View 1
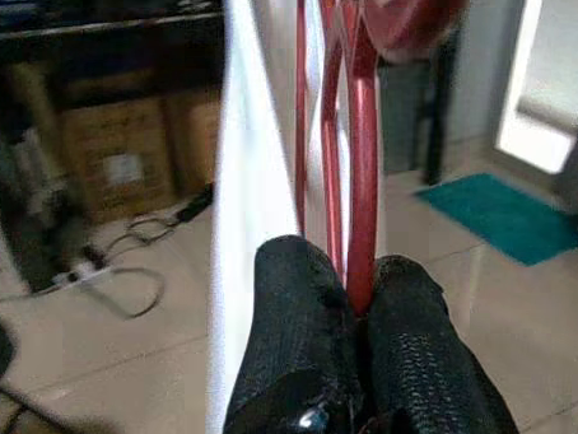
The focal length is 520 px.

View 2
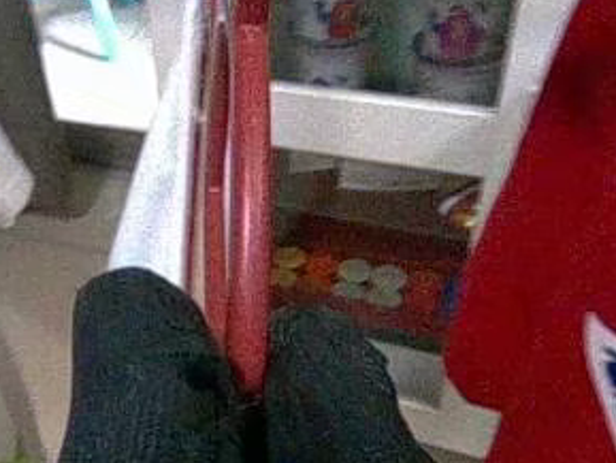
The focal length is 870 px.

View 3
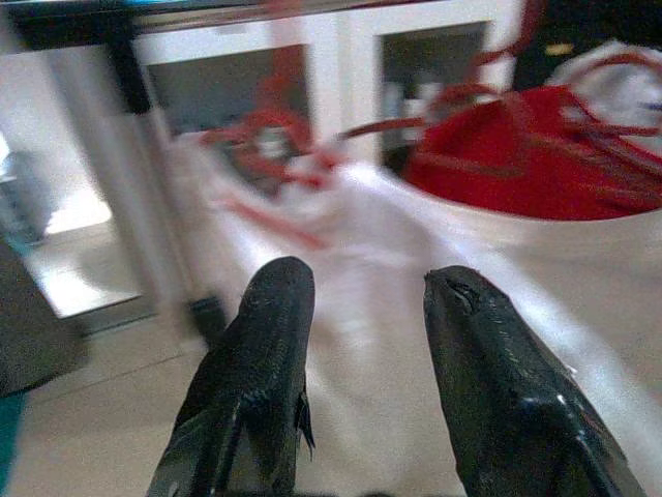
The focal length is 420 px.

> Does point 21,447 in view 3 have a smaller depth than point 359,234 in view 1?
no
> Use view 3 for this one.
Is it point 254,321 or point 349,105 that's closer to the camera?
point 254,321
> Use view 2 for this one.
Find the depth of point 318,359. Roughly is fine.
0.08 meters
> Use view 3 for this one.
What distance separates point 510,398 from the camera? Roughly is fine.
0.06 meters
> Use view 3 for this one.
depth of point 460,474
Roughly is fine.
0.08 meters
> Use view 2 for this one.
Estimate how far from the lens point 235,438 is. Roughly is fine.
0.07 meters
